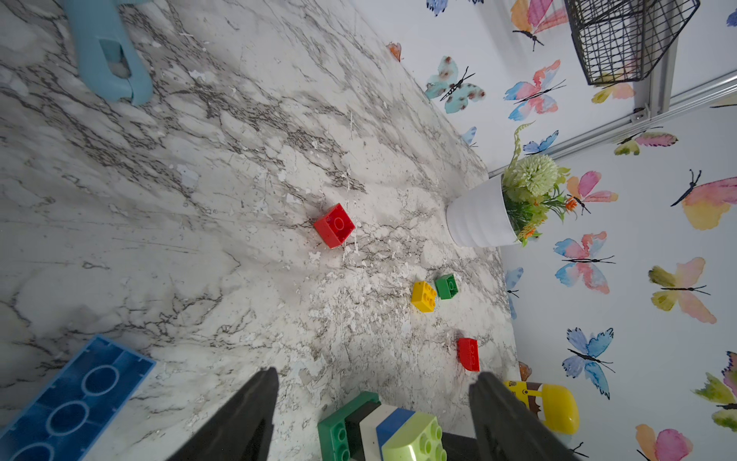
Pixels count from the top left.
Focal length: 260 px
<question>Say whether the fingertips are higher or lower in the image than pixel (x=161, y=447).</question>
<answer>higher</answer>
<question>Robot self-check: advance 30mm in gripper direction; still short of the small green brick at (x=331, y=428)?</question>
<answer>yes</answer>
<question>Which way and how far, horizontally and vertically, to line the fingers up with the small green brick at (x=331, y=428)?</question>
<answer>left by 34mm / down by 146mm</answer>
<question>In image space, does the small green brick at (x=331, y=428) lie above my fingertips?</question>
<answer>no</answer>
